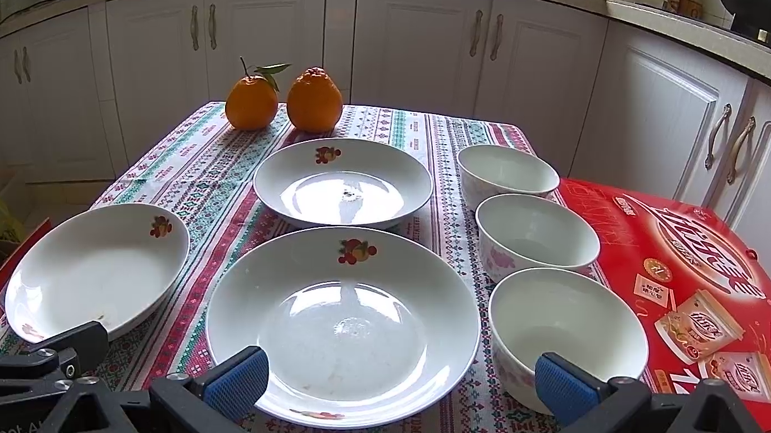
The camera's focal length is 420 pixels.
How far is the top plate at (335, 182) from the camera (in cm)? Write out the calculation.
Actual size ≈ 18.0 cm
Edges: (253, 180), (431, 185)
Size in pixels = √((431 − 253)² + (185 − 180)²) = 178 px
Distance = focal length × actual size ÷ size in pixels = 420 × 18.0 ÷ 178 = 42.5 cm
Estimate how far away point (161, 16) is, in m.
0.94
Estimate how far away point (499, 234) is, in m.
0.37
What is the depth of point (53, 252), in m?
0.28
